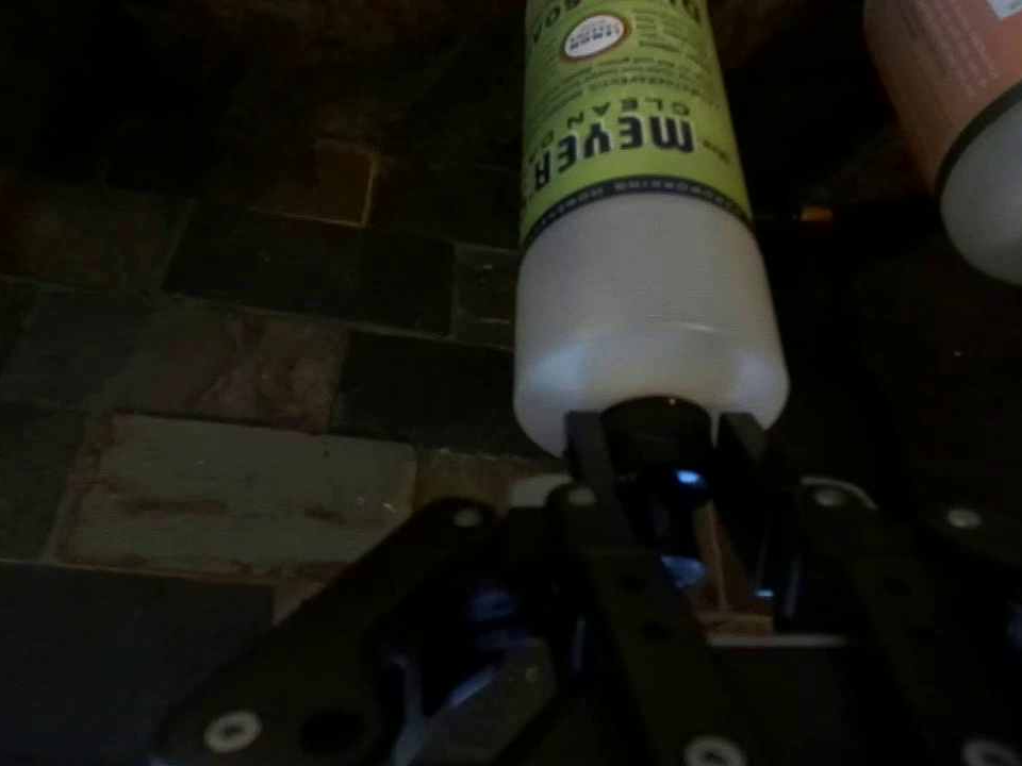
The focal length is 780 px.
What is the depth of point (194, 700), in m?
0.083
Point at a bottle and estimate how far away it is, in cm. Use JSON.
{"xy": [643, 288], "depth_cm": 16.0}
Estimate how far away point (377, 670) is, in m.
0.091
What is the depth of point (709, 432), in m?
0.160
